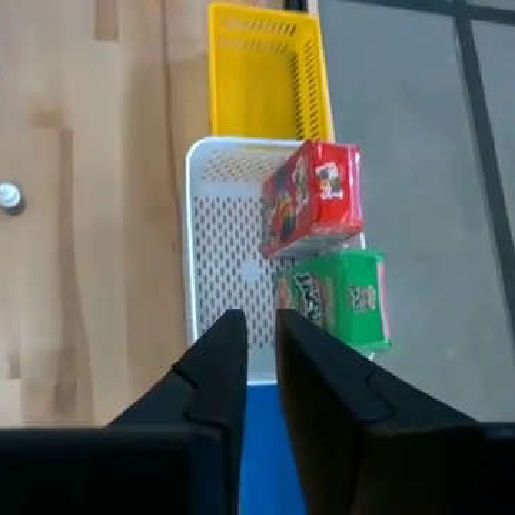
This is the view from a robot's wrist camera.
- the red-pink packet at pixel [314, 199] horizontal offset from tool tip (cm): right: 5.4
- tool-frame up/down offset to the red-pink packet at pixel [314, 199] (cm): down: 2.8
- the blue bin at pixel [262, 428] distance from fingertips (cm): 34.2
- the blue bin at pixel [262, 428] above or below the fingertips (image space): below
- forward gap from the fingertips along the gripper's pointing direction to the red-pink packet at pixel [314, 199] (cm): 24.0
